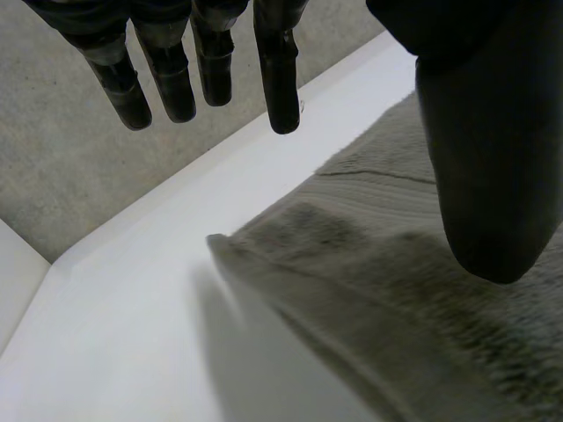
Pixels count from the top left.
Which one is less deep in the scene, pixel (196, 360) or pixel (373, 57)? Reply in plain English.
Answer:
It looks like pixel (196, 360) is nearer.
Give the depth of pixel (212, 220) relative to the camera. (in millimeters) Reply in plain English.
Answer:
The camera is 348 mm from pixel (212, 220).
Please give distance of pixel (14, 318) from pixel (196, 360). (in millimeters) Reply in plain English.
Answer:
~358 mm
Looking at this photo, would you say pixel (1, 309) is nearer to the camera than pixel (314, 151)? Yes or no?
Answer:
no
